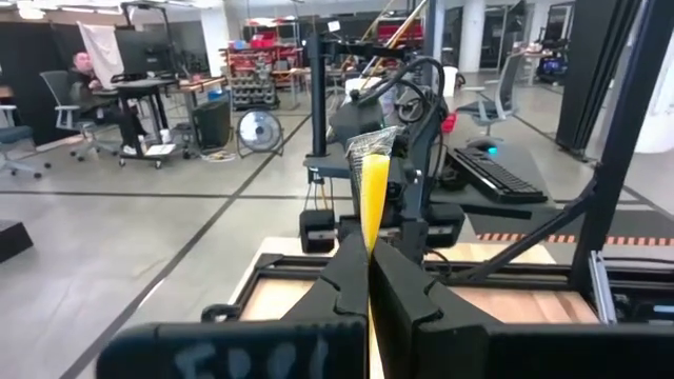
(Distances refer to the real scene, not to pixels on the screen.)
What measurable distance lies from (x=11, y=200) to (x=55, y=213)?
740 mm

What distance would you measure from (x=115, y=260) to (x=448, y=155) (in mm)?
2354

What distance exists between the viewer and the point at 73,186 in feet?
11.815

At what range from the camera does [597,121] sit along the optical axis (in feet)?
11.536

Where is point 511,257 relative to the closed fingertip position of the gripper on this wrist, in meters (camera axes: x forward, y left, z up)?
(0.612, -0.355, -0.119)

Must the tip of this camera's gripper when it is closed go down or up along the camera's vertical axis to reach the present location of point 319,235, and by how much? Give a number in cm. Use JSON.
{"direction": "down", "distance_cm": 3.2}

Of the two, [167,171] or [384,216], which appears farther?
[167,171]

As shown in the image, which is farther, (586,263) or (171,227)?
(171,227)

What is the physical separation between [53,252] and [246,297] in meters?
2.614

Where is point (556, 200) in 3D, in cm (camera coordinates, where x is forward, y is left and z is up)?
(272.0, -174.2, -6.4)

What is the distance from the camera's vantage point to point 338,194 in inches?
119.97

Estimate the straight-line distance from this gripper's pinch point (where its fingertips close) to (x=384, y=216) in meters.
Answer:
0.288

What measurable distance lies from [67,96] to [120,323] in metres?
3.544

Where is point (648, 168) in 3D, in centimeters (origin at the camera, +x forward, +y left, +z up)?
(316.8, -289.7, 22.2)

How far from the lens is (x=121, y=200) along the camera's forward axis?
10.676 feet

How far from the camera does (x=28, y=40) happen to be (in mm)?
3981

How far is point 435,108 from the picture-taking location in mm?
488

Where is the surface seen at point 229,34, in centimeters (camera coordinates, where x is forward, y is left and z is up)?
(488.3, 159.6, 228.3)

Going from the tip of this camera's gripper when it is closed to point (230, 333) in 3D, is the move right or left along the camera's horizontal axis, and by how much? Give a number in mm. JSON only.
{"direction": "left", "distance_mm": 22}

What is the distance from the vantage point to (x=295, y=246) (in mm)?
928

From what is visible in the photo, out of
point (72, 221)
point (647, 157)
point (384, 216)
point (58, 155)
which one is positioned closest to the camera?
point (384, 216)

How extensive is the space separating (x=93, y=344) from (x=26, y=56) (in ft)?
13.404

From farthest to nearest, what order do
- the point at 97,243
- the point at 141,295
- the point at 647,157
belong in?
the point at 647,157, the point at 97,243, the point at 141,295

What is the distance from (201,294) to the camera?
2.018 metres

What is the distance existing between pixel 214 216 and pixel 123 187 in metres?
1.360

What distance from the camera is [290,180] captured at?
3.476 m

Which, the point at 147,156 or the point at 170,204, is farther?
the point at 147,156
